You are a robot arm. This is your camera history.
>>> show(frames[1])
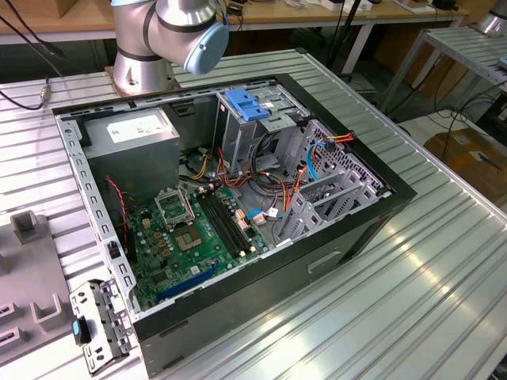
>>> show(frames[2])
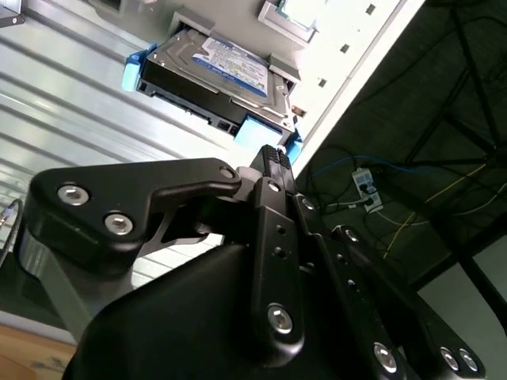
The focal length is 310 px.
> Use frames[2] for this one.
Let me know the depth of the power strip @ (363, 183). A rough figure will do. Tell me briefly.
Maybe 136 centimetres.
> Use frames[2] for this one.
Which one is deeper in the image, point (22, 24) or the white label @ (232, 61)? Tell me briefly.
It would be point (22, 24).
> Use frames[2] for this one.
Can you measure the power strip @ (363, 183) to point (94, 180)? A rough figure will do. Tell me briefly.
It comes to 139 centimetres.
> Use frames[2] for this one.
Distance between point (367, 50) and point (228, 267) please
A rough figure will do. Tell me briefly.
They're about 32 centimetres apart.
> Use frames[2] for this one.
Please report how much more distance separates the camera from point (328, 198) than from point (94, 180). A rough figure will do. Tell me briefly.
by 135 centimetres
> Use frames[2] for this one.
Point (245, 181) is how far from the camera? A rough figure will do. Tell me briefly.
Depth: 13 centimetres.
